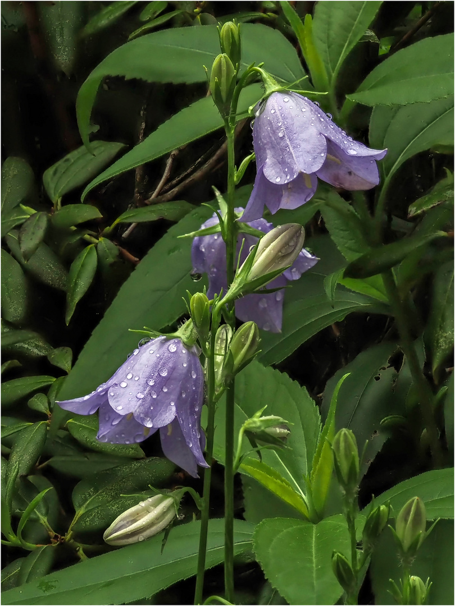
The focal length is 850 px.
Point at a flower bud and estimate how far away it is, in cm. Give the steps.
Position in the image: (141, 520)
Endpoints: (105, 540), (174, 502)
Apparent size = √((174 - 105)² + (540 - 502)²) = 79 px
Physical size ≈ 2.0 cm
Depth = focal length · physical size / apparent size = 850 · 2.0 / 79 = 21.5 cm
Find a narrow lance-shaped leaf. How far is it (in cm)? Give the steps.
Position in the image: (80, 278)
Endpoints: (66, 322), (91, 244)
Apparent size = √((91 - 66)² + (322 - 244)²) = 82 px
Physical size ≈ 3.0 cm
Depth = focal length · physical size / apparent size = 850 · 3.0 / 82 = 31.1 cm
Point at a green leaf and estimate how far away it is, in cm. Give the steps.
Position in the image: (186, 61)
Endpoints: (83, 83), (289, 43)
Apparent size = √((289 - 83)² + (83 - 43)²) = 210 px
Physical size ≈ 7.1 cm
Depth = focal length · physical size / apparent size = 850 · 7.1 / 210 = 28.7 cm
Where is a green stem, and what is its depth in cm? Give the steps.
Position in the image: (414, 364)
Endpoints: (388, 270), (441, 464)
Apparent size = √((441 - 388)² + (464 - 270)²) = 201 px
Physical size ≈ 6.6 cm
Depth = focal length · physical size / apparent size = 850 · 6.6 / 201 = 27.9 cm
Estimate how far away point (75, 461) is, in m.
0.301
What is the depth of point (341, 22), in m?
0.283
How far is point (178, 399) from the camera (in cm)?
21.8
